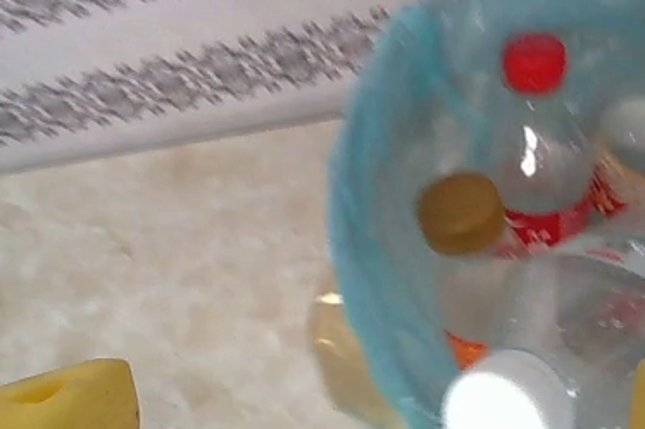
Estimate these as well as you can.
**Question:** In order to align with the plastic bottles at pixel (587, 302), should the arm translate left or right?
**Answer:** right

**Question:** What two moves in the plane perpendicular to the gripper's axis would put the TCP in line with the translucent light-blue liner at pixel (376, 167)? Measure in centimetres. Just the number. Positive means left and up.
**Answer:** (0.1, -5.5)

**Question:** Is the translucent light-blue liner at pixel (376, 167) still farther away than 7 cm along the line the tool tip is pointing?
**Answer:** Yes.

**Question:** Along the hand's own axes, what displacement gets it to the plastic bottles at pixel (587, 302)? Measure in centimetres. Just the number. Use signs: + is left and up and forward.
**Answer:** (-6.8, -7.4, 10.8)

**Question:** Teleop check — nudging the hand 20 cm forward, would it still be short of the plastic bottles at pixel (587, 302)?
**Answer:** No.

